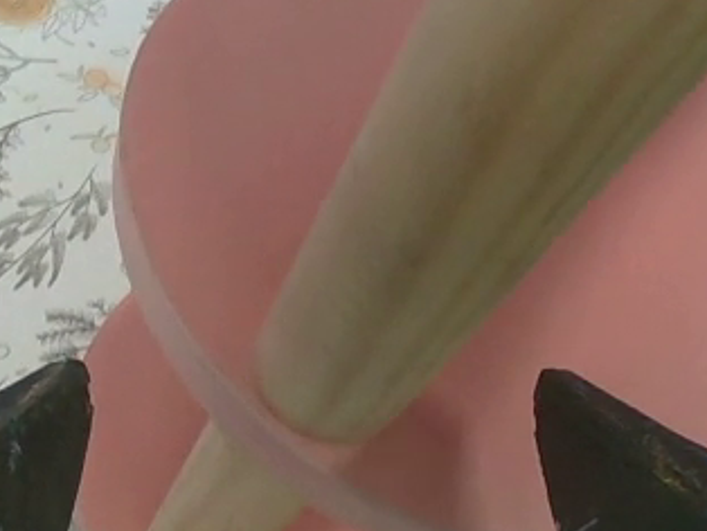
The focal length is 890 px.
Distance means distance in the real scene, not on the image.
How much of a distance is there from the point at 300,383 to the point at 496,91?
70mm

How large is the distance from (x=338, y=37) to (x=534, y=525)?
0.383ft

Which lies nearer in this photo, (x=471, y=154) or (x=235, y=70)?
(x=471, y=154)

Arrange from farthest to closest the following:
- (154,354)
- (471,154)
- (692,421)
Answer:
(154,354) → (692,421) → (471,154)

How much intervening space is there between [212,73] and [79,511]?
17.6 centimetres

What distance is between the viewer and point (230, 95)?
19.0 cm

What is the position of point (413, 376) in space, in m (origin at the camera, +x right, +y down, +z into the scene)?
(0.010, 0.018, 0.144)

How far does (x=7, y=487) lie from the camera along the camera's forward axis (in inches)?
4.30

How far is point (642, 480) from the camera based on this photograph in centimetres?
10.1

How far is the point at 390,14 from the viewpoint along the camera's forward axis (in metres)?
0.218

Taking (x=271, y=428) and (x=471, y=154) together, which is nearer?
(x=471, y=154)

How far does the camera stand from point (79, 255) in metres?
0.382

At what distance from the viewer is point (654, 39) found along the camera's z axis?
0.087 m

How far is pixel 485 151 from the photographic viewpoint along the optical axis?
10.1 centimetres

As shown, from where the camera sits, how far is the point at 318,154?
0.188m

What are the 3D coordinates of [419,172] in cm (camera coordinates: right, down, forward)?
(0.8, -1.1, 10.8)

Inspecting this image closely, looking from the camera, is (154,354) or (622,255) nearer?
(622,255)

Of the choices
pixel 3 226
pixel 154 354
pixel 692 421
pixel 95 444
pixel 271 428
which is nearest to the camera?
pixel 271 428

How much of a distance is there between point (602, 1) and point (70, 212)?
1.123 ft

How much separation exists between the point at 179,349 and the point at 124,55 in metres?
0.329

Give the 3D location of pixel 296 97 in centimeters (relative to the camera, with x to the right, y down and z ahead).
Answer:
(-1.3, -3.7, 19.4)

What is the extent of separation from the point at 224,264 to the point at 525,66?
89mm

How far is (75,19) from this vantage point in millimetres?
455
